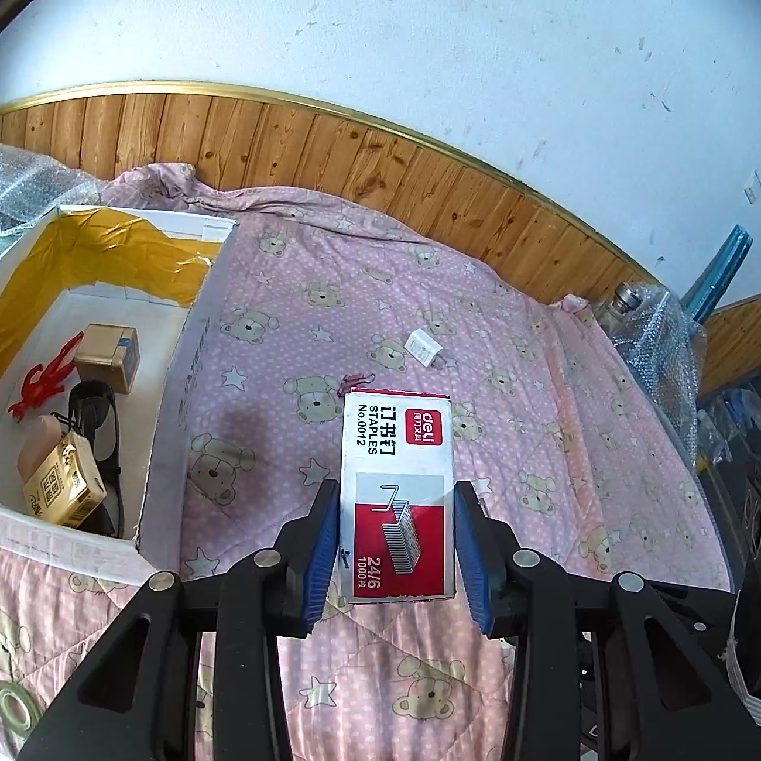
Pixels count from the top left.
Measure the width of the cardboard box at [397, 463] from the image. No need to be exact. I'd say 0.04 m.
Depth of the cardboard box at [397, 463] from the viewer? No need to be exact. Estimated at 0.11 m.
